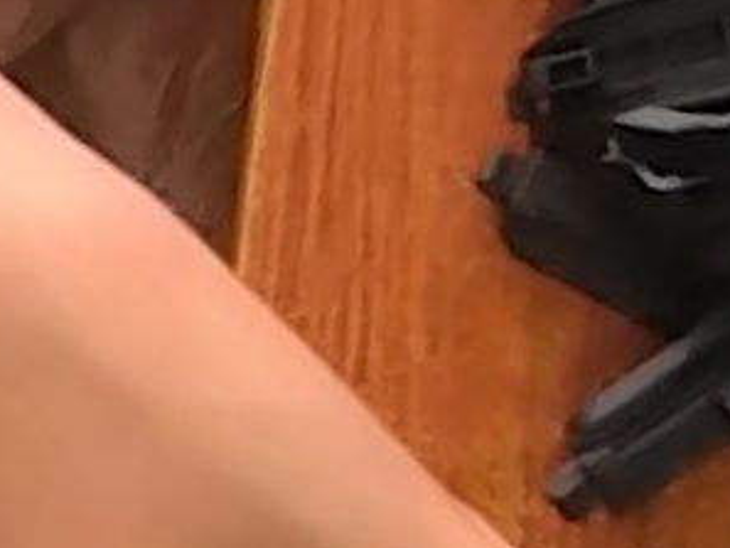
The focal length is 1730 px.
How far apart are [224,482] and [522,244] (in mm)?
126

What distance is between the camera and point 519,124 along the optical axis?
0.271m

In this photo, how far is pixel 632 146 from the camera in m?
0.248

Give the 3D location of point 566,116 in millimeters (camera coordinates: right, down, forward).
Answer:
(30, -23, 262)

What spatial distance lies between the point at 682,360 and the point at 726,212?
0.022 m

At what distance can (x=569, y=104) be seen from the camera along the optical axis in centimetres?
26.1

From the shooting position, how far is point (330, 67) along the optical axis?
28.0 centimetres

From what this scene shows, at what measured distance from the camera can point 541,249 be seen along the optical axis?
0.871 ft

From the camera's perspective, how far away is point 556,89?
0.855ft

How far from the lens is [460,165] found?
27.4 centimetres

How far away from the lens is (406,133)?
0.908 feet

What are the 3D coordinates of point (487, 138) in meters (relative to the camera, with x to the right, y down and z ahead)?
(0.019, -0.021, 0.273)

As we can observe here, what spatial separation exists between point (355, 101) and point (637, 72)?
1.81 inches

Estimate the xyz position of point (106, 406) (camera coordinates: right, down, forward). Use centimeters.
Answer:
(-2.2, 1.1, 14.8)

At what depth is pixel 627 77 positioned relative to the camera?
25.9 centimetres
